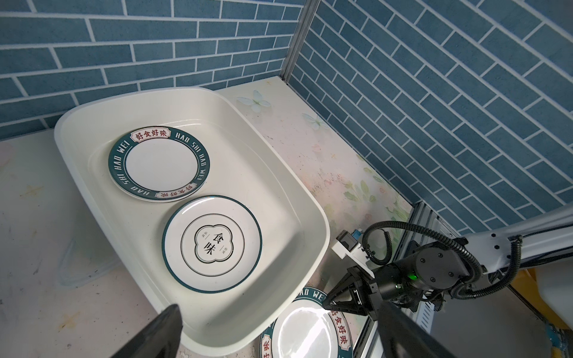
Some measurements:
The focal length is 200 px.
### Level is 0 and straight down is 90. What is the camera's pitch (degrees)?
46 deg

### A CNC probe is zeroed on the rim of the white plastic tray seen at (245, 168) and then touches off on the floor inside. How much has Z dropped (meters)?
0.087 m

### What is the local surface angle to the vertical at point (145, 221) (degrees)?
89 deg

